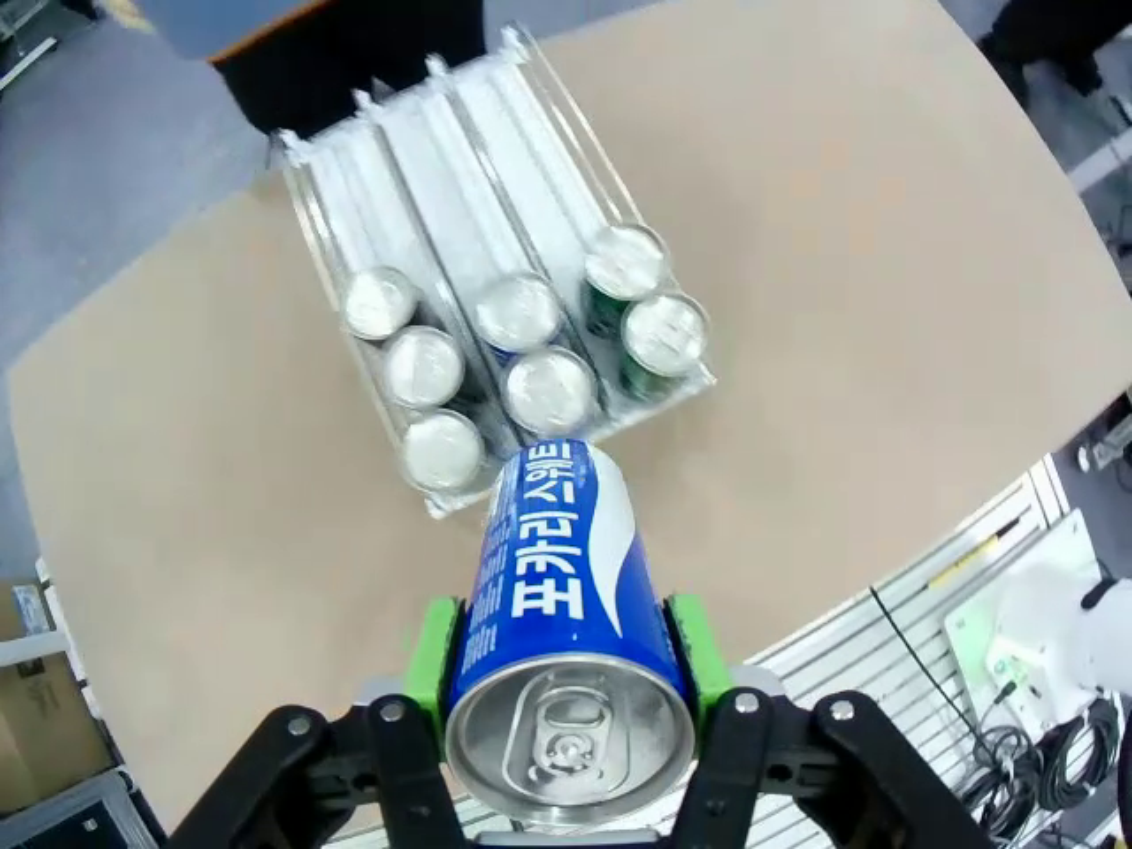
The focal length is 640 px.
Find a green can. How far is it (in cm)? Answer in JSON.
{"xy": [665, 326], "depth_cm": 37.0}
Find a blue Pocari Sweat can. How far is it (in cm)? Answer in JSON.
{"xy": [572, 733], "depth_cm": 11.1}
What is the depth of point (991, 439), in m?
0.499
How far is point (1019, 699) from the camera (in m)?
0.564
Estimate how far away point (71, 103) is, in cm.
151.8
